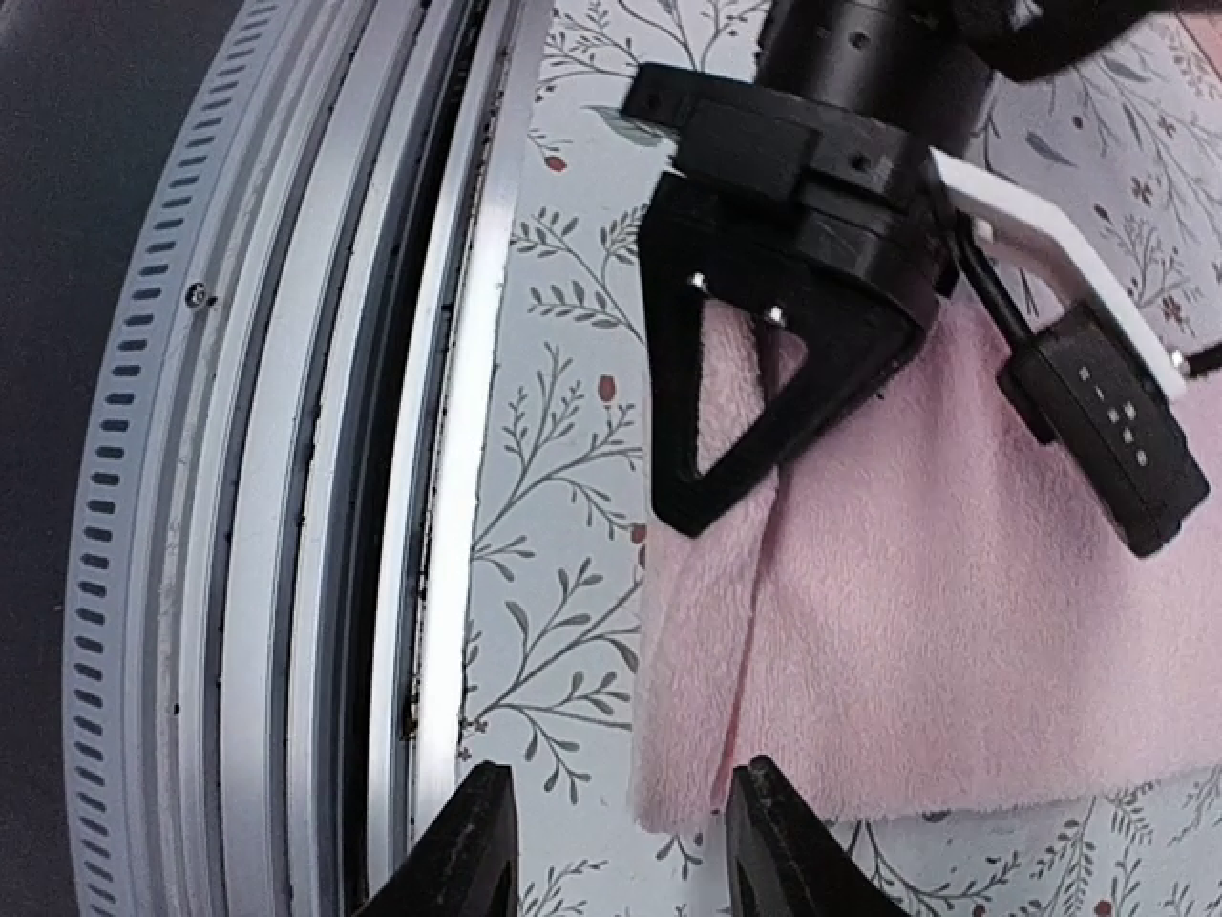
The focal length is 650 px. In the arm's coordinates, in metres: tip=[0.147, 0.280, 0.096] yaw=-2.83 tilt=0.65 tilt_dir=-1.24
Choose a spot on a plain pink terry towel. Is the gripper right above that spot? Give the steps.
Plain pink terry towel: at (923, 621)
Going straight down, the gripper lands at: (627, 707)
Gap right in the picture ≈ 0.084 m
Gap up in the picture ≈ 0.017 m
Picture right, in the arm's axes = (cos(yaw), sin(yaw)) = (cos(-2.83), sin(-2.83)) = (-0.952, -0.307)
Picture up, in the arm's axes = (-sin(yaw), cos(yaw)) = (0.307, -0.952)
Move = gap right · picture right + gap up · picture up = 0.084 · (-0.952, -0.307) + 0.017 · (0.307, -0.952) = (-0.075, -0.042) m
Goal = tip + move = (0.147, 0.280) + (-0.075, -0.042) = (0.072, 0.238) m
Distance to move = √((-0.075)² + (-0.042)²) = 0.086 m
Lined up (within 0.02 m)? 0.086 ≥ 0.02, so no
